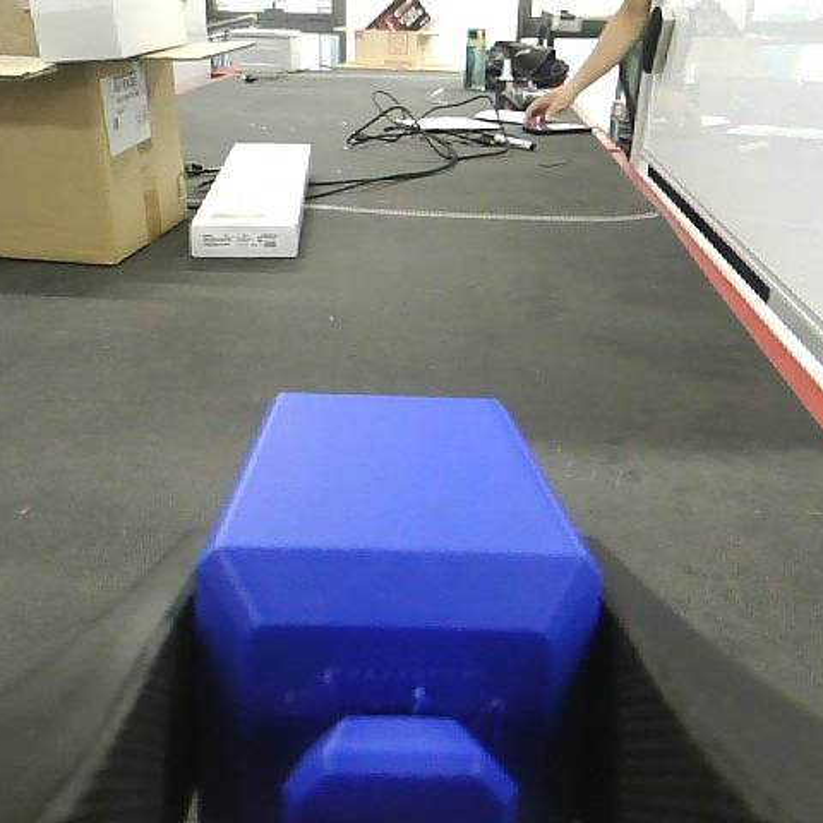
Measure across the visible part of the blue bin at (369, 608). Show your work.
Physical size ≈ 4.5 cm
Endpoints: (198, 608), (599, 608)
Apparent size = 599 - 198 = 401 px
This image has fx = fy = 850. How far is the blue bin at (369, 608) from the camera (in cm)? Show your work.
Depth = focal length · physical size / apparent size = 850 · 4.5 / 401 = 9.5 cm
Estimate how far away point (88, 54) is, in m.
0.924
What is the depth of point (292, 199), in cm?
122.2
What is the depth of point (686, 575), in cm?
54.6
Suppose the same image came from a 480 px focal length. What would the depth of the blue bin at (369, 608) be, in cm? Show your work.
Depth = focal length · physical size / apparent size = 480 · 4.5 / 401 = 5.4 cm
